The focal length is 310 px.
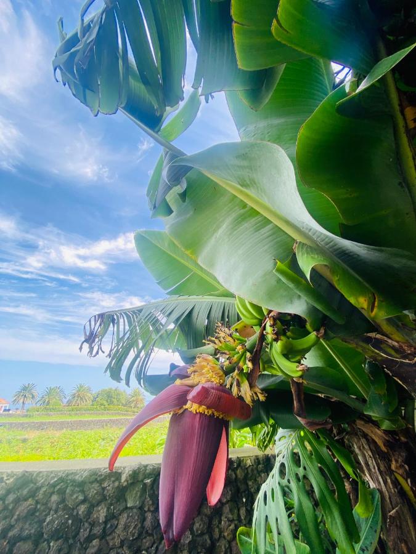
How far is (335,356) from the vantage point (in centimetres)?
74

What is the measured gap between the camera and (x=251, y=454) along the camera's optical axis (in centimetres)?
177

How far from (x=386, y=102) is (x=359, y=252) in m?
0.20

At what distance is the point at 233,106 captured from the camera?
0.71 meters

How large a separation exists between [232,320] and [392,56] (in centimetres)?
79

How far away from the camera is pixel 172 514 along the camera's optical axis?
384 mm

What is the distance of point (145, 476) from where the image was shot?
4.60 ft

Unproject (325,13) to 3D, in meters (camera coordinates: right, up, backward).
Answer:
(0.16, 0.35, -0.41)

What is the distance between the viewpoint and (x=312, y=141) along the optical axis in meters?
0.43

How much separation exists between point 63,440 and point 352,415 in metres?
2.37

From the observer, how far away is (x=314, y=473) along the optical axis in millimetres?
737

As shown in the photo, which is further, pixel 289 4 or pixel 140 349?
pixel 140 349

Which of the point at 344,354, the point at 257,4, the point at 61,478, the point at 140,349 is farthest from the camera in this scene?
the point at 61,478

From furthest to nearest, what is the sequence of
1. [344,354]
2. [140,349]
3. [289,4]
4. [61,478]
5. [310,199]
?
[61,478] > [140,349] > [344,354] > [310,199] > [289,4]

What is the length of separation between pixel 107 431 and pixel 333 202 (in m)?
3.21

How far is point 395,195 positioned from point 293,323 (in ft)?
0.82

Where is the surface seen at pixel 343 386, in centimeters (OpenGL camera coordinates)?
(34, -28, -78)

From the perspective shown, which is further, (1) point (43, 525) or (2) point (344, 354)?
(1) point (43, 525)

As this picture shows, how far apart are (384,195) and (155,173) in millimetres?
568

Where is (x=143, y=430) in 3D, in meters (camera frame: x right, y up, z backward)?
(-0.47, -1.12, -2.23)

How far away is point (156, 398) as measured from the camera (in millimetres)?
427

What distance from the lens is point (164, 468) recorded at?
408 millimetres

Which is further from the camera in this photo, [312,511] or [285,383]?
[285,383]
